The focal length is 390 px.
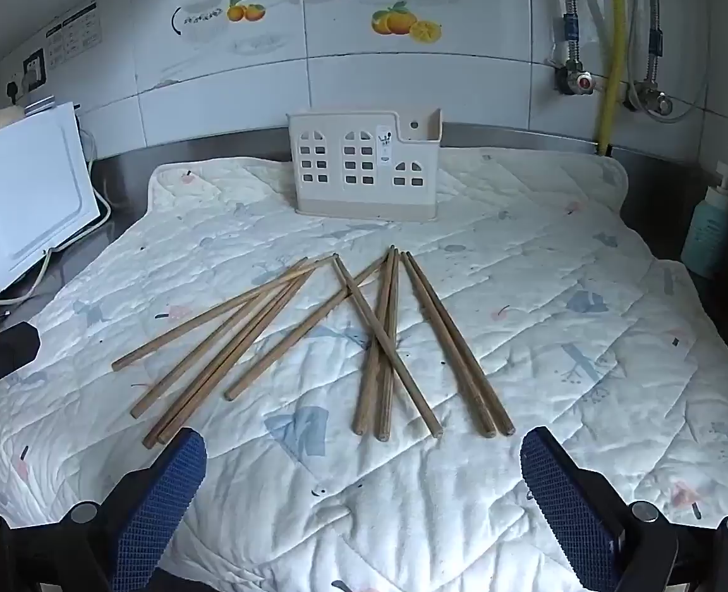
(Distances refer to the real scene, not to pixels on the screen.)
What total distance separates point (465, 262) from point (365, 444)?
0.242 metres

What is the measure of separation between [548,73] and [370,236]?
0.370 m

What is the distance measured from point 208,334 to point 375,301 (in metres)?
0.147

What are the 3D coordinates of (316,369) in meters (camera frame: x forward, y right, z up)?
(0.274, -0.034, -0.052)

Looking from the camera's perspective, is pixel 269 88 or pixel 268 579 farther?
pixel 269 88

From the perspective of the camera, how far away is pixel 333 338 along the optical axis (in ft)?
0.991

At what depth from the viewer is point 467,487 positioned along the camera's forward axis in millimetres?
187

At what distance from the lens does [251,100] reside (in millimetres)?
554

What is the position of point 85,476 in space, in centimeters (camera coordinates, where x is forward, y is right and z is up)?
(19.1, -18.8, -11.8)

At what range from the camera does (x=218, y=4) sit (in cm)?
45.9

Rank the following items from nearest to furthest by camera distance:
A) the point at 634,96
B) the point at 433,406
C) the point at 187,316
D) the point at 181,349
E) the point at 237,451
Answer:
the point at 237,451 < the point at 433,406 < the point at 181,349 < the point at 187,316 < the point at 634,96

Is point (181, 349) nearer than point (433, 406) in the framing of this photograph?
No

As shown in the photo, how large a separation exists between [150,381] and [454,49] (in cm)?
55.4

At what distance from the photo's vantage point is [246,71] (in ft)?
1.725

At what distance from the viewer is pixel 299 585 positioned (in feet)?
0.512

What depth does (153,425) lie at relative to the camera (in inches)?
9.00

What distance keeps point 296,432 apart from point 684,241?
63.6 cm

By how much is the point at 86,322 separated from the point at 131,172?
43.2cm

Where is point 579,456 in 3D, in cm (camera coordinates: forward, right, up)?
(19.4, 13.1, -9.5)

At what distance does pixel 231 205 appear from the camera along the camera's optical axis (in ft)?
1.905

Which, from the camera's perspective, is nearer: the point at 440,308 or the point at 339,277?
the point at 440,308

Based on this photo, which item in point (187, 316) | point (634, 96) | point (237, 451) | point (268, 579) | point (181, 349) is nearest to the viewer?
point (268, 579)

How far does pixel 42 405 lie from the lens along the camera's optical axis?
0.237 m
